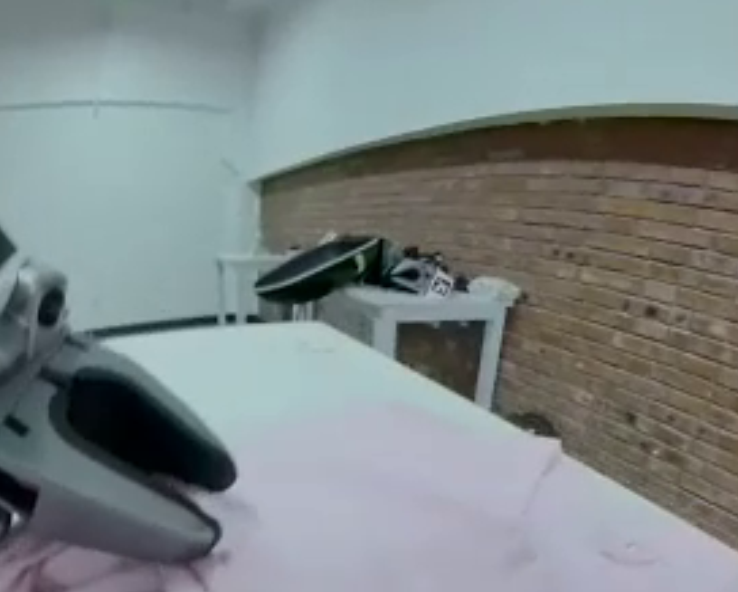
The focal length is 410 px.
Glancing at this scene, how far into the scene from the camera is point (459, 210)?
182.9cm

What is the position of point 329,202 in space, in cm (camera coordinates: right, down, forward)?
(-26.9, -62.9, 296.5)

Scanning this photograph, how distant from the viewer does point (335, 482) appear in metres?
0.256

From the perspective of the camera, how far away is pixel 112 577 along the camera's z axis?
166 millimetres

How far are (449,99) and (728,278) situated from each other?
127.6 centimetres

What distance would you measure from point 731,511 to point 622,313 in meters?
0.697

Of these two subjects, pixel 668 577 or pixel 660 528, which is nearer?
pixel 668 577

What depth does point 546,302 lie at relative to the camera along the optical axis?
1403mm

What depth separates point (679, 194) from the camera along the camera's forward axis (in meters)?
1.011

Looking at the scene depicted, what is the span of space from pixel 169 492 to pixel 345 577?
0.092m

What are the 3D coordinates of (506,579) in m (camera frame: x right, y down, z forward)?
(0.064, 0.140, 0.164)

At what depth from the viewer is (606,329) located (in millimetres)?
1184

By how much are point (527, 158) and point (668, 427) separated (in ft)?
3.568

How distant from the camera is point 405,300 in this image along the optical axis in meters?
1.319

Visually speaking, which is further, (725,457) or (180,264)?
(180,264)

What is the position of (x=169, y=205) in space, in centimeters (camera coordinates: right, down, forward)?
(-190.4, -92.9, 415.8)

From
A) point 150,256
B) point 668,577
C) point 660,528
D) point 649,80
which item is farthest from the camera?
point 150,256

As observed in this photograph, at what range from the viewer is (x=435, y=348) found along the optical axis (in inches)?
76.16

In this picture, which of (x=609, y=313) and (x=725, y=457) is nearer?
(x=725, y=457)

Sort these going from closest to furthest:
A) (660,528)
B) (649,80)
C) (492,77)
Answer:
(660,528), (649,80), (492,77)

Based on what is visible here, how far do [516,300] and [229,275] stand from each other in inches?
105.28

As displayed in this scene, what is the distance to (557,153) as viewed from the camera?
55.16 inches

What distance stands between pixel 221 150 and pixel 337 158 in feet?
6.438
